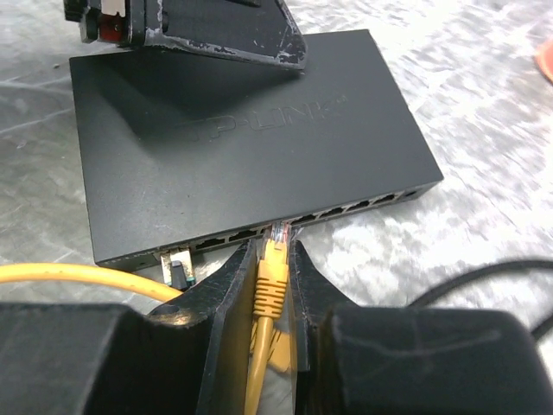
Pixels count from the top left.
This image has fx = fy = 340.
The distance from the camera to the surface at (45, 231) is 14.8 cm.
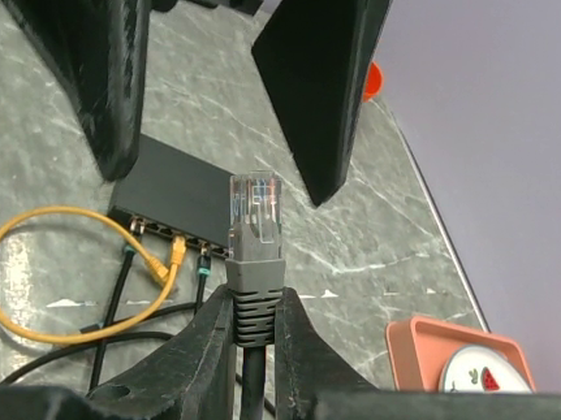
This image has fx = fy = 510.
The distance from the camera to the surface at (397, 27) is 95.3 cm.
